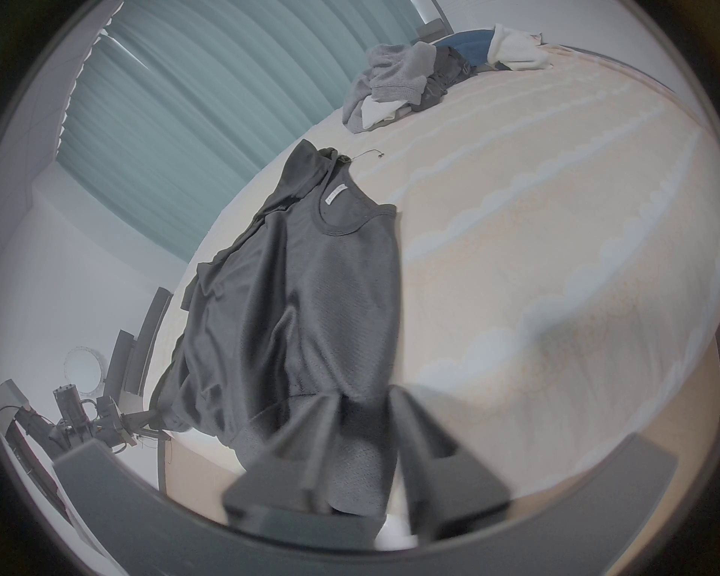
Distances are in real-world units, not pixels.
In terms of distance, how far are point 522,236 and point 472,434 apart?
0.336 feet

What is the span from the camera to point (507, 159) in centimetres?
11.4

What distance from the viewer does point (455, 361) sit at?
0.080m

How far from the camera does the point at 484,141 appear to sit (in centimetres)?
13.6

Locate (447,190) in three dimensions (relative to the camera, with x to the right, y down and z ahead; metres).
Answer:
(0.068, -0.075, 0.132)

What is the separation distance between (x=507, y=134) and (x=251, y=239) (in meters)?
0.388

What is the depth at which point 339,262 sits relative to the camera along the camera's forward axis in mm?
151

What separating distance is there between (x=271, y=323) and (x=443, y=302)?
0.541ft

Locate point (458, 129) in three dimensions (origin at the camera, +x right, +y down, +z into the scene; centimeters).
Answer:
(11.4, -18.1, 16.7)

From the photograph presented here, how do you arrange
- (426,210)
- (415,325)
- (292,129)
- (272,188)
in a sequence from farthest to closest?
(292,129), (272,188), (426,210), (415,325)

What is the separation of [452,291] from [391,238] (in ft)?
0.196

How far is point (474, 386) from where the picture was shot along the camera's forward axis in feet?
0.232

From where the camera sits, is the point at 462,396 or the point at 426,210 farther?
the point at 426,210

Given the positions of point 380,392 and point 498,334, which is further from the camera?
point 380,392

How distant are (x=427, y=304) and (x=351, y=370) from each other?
2.49 inches

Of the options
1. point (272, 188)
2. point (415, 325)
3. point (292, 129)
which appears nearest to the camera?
point (415, 325)

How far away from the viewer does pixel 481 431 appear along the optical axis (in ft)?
0.198

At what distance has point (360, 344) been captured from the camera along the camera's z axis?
12.7cm

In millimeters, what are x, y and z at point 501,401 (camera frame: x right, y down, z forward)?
(58, 47, 62)

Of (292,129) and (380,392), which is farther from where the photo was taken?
(292,129)

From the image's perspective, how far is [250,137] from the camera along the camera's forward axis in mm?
1131

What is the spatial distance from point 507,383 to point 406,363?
1.88 inches

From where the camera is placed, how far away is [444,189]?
13.4 centimetres
